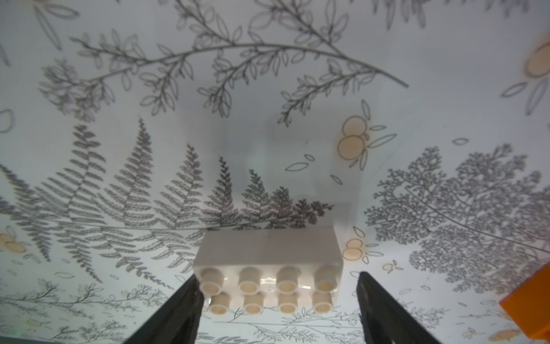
### Say the depth of the spot at pixel (128, 162).
Close to 7.7 centimeters.

### At what distance from the camera does the spot at pixel (468, 147) appear?
It's 7.4 centimeters away.

### Estimate how far the spot at pixel (313, 142) lies from the white brick at (267, 256) in the physical scene.
Roughly 4.8 centimeters.

### Distance of the spot at pixel (153, 98) from the lens?
The depth is 6.5 centimeters.

### What depth does the camera see the white brick at (267, 256) at?
8.2 centimeters from the camera.

### What's the distance to the spot at pixel (261, 304) from the camera position?
Somewhere near 8.9 centimeters.

### I need to know which is nearer the camera, the spot at pixel (313, 142) or the spot at pixel (392, 243).
The spot at pixel (313, 142) is nearer the lens.

